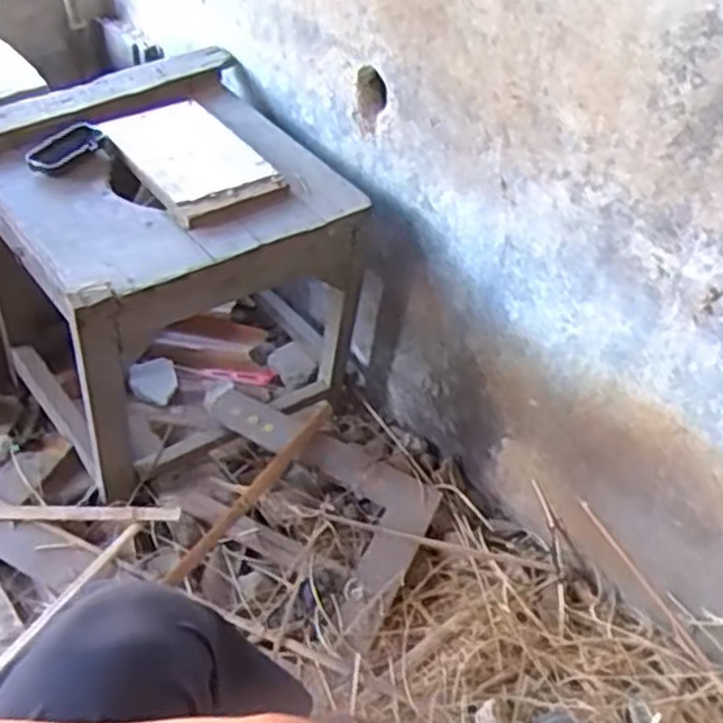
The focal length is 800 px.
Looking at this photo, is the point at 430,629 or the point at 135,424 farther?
the point at 135,424

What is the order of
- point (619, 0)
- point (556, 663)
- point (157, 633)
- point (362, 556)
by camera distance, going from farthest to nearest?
1. point (362, 556)
2. point (556, 663)
3. point (619, 0)
4. point (157, 633)

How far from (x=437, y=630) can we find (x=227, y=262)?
553 mm

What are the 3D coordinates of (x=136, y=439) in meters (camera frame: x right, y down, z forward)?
(-0.363, 0.125, 1.284)

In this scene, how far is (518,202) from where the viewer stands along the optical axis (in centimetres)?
94.0

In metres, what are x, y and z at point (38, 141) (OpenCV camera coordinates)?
(-0.421, -0.287, 1.030)

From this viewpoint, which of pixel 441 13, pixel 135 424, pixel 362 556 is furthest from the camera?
pixel 135 424

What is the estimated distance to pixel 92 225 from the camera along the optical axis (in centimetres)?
97.9

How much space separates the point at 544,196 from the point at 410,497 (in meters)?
0.496

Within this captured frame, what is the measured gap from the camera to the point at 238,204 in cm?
101.7

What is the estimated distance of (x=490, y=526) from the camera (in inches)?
47.52

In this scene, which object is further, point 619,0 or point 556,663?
point 556,663

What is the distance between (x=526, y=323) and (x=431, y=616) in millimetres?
421

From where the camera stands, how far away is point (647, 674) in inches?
40.01

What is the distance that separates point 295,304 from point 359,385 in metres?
0.182

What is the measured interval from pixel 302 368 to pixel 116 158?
1.582ft

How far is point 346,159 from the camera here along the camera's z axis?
1.130m

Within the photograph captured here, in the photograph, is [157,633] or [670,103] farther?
[670,103]

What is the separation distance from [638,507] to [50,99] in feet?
3.141

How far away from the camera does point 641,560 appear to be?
1.029 m

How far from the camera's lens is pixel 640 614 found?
108.2 cm

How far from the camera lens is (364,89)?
1.079 m

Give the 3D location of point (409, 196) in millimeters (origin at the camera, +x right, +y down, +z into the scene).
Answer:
(64, -223, 1079)
